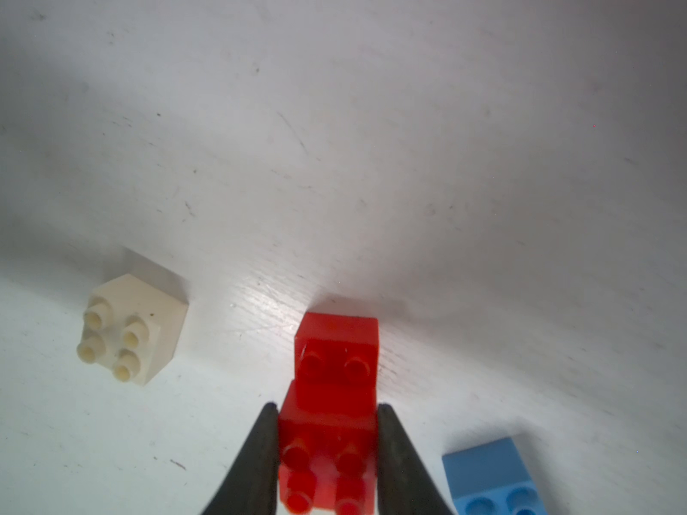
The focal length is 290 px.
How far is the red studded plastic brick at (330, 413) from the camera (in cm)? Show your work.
Actual size ~ 2.8 cm
Endpoints: (280, 413), (376, 414)
Size in the image = sqrt((376 - 280)**2 + (414 - 413)**2) = 96 px
Distance from the camera = focal length * actual size / size in the image = 290 * 2.8 / 96 = 8.5 cm
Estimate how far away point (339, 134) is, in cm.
10.1
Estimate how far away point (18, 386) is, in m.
0.153
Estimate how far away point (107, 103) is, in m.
0.107
